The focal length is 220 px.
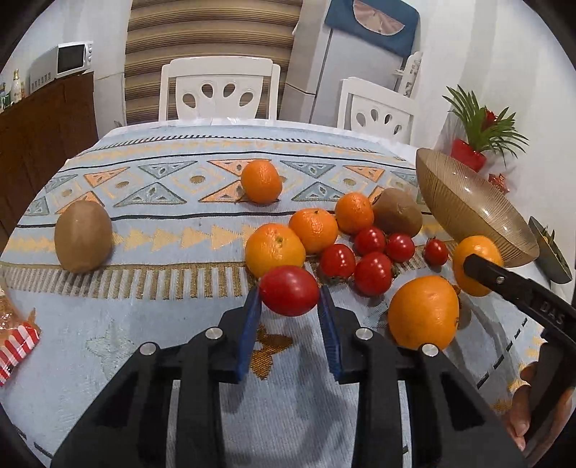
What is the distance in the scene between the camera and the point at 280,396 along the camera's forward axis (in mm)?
105

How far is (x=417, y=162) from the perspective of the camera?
262 millimetres

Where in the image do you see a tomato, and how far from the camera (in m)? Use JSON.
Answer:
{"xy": [289, 291], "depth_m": 0.106}

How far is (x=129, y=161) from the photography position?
246 mm

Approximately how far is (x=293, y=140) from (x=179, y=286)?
1.063 feet

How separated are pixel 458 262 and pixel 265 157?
0.869ft

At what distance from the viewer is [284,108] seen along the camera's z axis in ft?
4.510

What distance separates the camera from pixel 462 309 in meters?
0.169

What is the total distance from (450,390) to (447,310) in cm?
7.8

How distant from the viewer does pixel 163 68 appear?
42.8 centimetres

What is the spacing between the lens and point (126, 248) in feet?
0.501

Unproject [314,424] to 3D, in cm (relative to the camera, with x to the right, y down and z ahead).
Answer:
(1.5, 10.8, 9.4)

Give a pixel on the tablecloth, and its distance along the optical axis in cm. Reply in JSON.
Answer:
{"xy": [144, 317], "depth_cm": 11.9}

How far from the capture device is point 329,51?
2.654 ft

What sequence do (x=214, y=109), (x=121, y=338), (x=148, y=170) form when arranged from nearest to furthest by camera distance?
1. (x=121, y=338)
2. (x=148, y=170)
3. (x=214, y=109)

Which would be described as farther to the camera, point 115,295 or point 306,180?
point 306,180

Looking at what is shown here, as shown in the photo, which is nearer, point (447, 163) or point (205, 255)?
point (205, 255)

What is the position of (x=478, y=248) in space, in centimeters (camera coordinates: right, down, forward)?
(15.4, 0.9, 13.2)

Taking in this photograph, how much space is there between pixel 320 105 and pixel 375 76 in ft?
1.241
